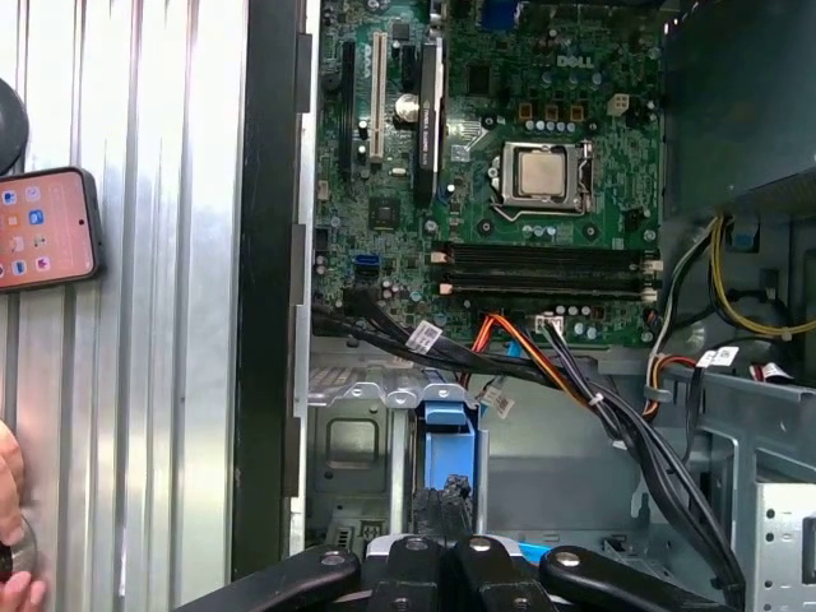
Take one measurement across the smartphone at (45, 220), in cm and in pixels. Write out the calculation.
Real size ~ 7.9 cm
Opposite edges: (39, 171), (54, 285)
Apparent size = sqrt((54 - 39)**2 + (285 - 171)**2) = 115 px
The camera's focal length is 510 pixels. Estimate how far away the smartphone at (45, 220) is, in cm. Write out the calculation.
Depth = focal length * real size / apparent size = 510 * 7.9 / 115 = 35.0 cm
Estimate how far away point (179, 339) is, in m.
0.360
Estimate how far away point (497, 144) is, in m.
0.353
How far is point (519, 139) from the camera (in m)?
0.353
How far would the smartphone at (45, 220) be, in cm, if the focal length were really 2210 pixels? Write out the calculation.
Depth = focal length * real size / apparent size = 2210 * 7.9 / 115 = 151.8 cm
